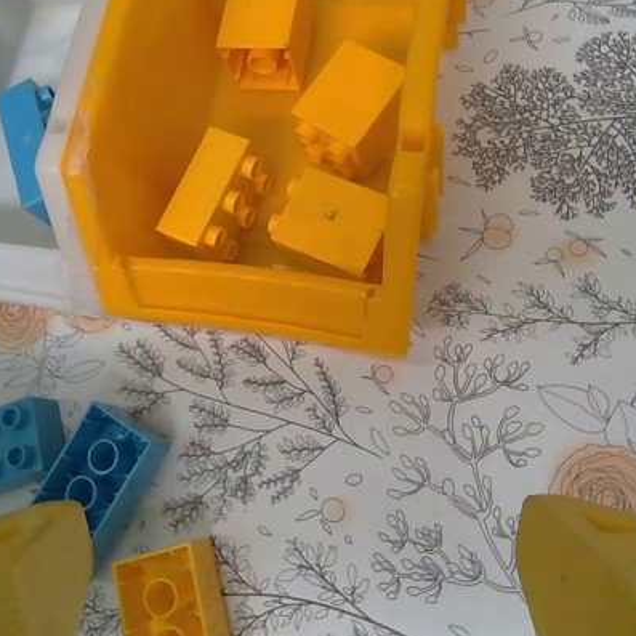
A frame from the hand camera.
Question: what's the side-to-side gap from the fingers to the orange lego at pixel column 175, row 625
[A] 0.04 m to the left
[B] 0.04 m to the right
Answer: A

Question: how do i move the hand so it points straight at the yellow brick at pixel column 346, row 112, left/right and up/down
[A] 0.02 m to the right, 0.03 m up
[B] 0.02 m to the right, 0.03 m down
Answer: A

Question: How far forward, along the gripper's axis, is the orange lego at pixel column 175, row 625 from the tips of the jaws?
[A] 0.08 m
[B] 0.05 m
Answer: A

